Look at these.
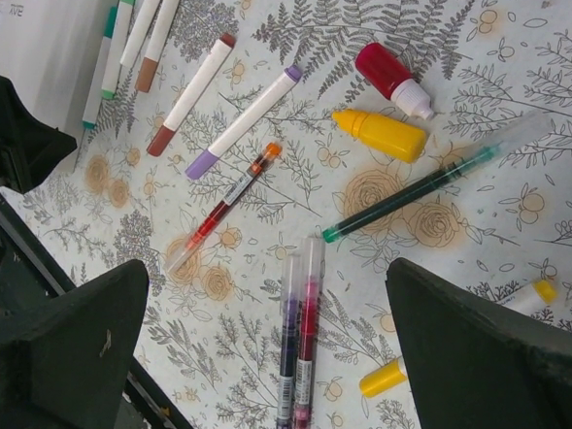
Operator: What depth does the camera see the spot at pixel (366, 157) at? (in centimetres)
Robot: 27.7 cm.
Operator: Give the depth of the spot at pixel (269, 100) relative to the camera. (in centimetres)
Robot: 30.9 cm.
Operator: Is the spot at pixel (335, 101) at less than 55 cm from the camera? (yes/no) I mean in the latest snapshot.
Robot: Yes.
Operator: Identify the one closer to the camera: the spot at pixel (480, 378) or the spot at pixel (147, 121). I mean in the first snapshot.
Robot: The spot at pixel (480, 378).
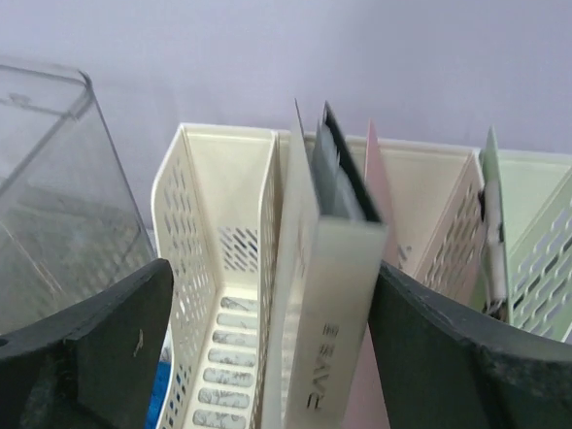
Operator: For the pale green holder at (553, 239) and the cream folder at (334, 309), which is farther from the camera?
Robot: The pale green holder.
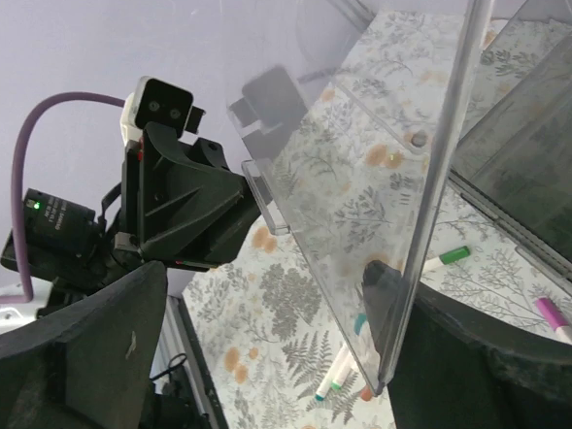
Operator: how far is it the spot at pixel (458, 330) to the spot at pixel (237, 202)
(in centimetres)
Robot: 17.0 cm.
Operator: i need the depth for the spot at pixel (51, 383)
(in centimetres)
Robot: 6.7 cm.
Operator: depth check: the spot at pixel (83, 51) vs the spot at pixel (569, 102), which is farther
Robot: The spot at pixel (83, 51).
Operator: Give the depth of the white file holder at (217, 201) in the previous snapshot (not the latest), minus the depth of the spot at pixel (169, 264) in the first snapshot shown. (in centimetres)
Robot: 6.5 cm.
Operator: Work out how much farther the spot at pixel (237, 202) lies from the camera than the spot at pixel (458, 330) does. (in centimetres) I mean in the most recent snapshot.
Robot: 15.6 cm.
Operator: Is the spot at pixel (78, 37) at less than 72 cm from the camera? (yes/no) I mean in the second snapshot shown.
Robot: Yes.
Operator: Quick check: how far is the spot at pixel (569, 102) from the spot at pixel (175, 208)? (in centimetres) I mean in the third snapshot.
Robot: 42.9 cm.
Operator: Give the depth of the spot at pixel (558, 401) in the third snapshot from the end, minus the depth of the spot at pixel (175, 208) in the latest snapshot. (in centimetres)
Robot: -19.2 cm.
